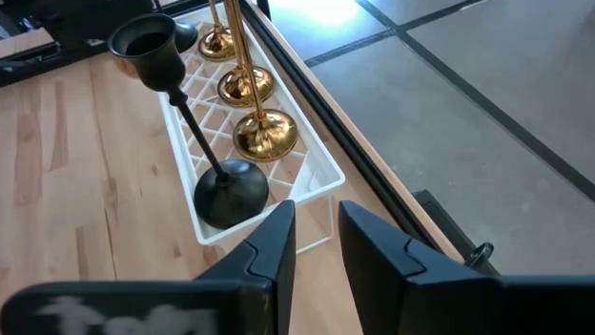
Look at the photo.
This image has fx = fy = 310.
Q: Estimate the distance between the camera and the spot at pixel (340,265). I need it in millimeters. No need to be exact.
A: 389 millimetres.
Q: What distance is the spot at pixel (112,115) from the camera at (millimeters)? No need to be exact.
A: 563 millimetres.
Q: What's the distance to the spot at pixel (214,142) from the camera position (millimeters)? No need to be exact.
A: 511 millimetres.
Q: How much more distant from the viewpoint is the spot at pixel (407,51) than the spot at pixel (330,248) (millimeters)? No need to be exact.
A: 1470 millimetres.
Q: From the camera's viewpoint, is the spot at pixel (106,221) closer in than the spot at pixel (373,219)?
A: Nope.
Q: From the spot at pixel (340,265), how far is the spot at pixel (407,51) (millimeters)? No need to be exact.
A: 1803 millimetres.
